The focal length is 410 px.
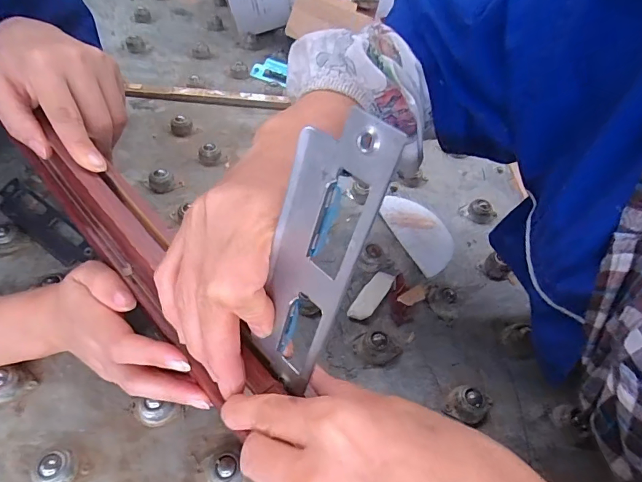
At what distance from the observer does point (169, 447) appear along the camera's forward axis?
308 millimetres

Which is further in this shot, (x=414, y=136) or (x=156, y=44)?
(x=156, y=44)

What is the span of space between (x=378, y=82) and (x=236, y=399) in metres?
0.202

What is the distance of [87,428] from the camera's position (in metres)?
0.312

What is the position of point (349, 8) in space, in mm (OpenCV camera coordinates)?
(47, -386, 687)

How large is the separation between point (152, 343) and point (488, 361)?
29.2 cm

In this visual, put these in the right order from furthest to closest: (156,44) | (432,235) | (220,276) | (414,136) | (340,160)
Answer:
(156,44) → (432,235) → (414,136) → (220,276) → (340,160)

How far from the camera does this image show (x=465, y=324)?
40.4 cm

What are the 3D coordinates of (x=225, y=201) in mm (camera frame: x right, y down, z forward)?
(-42, -17, 183)

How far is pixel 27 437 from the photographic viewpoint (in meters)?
0.305

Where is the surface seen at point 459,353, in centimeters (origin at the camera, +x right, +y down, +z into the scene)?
(12.9, 10.5, 38.3)

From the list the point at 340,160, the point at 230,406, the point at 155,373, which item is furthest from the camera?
the point at 155,373

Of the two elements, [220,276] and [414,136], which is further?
[414,136]

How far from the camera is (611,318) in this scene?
0.223 meters

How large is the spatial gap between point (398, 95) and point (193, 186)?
0.297m

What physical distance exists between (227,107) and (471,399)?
0.478 metres

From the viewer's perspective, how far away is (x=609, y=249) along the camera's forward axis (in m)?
0.218

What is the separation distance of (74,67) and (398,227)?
327mm

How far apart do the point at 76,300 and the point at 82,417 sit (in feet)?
0.337

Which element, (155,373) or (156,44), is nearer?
(155,373)

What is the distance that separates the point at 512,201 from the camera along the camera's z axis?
0.526 metres

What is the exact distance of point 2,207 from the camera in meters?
0.433

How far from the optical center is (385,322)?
0.395 meters
